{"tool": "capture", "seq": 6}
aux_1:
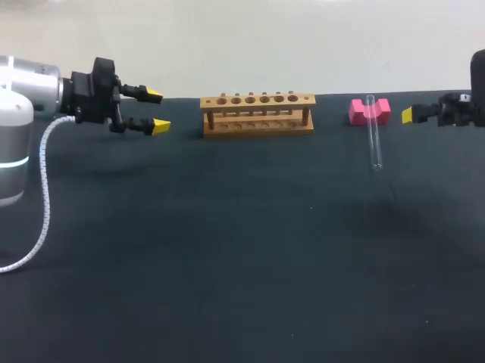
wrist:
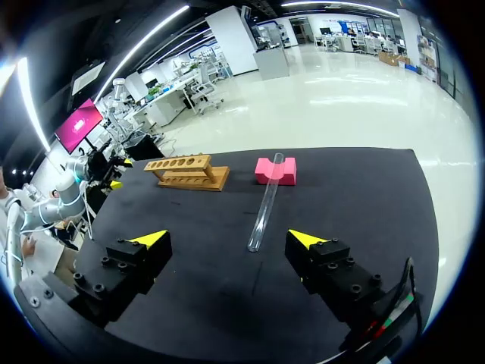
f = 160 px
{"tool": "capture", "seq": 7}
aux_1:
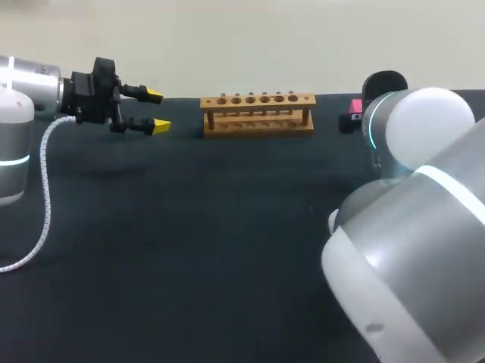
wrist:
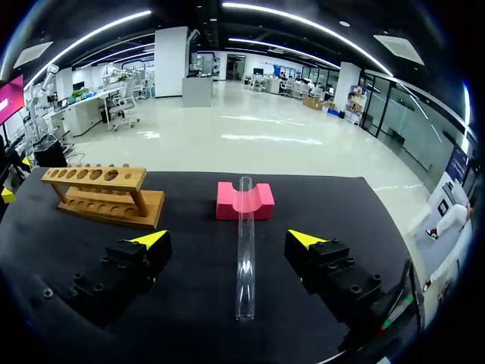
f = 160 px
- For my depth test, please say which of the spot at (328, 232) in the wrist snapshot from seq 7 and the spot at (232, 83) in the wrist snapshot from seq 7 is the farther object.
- the spot at (232, 83) in the wrist snapshot from seq 7
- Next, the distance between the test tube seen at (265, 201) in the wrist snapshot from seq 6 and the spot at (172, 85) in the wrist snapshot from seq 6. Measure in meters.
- 4.30 metres
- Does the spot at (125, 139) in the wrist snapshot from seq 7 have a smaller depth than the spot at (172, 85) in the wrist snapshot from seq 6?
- yes
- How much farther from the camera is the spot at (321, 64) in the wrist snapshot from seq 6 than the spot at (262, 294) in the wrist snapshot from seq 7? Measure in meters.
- 2.71 metres
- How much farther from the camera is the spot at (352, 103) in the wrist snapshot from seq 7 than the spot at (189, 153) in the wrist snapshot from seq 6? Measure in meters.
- 1.83 metres
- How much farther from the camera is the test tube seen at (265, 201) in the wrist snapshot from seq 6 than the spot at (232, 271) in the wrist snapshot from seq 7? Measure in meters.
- 0.12 metres
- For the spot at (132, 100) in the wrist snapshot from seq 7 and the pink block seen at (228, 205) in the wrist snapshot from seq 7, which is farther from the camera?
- the spot at (132, 100) in the wrist snapshot from seq 7
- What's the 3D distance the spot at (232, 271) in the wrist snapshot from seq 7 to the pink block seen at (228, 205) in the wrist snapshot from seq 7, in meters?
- 0.09 metres
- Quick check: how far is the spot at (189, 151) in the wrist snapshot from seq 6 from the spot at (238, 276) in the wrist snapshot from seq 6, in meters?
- 2.17 metres
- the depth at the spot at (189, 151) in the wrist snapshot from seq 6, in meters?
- 2.23 metres
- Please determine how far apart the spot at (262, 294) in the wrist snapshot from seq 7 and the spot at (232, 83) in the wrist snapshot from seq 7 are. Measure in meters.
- 6.29 metres
